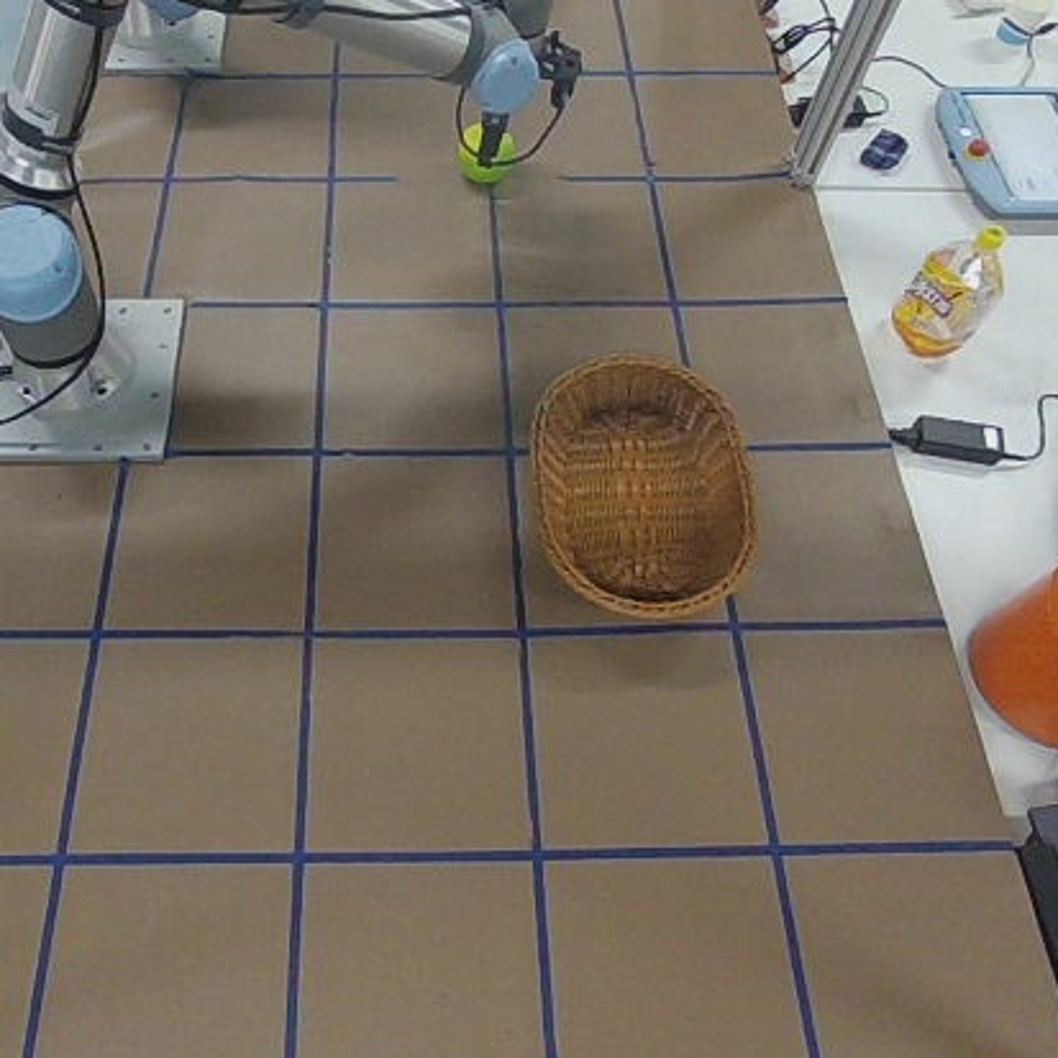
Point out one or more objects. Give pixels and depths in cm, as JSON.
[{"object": "paper cup", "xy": [1031, 8], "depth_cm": 162.7}, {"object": "aluminium frame post", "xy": [864, 52], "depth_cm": 121.3}, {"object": "black power adapter", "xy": [954, 439], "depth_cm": 125.5}, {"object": "orange juice bottle", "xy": [949, 295], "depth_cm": 126.2}]
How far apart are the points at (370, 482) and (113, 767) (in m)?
0.432
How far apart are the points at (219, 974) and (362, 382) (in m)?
0.698
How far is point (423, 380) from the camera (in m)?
1.231
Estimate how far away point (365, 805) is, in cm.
97.2
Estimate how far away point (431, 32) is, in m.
0.957
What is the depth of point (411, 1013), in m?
0.875
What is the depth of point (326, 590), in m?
1.089
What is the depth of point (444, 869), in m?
0.938
